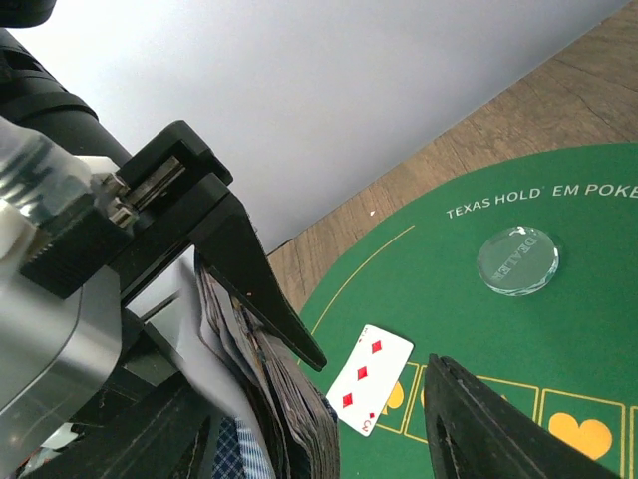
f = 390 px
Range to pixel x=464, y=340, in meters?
0.310 meters

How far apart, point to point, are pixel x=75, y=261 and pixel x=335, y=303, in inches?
14.7 inches

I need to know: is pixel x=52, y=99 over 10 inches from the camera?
nope

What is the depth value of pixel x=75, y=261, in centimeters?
6.3 centimeters

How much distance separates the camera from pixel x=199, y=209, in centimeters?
12.2 centimeters

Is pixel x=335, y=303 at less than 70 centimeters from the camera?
yep

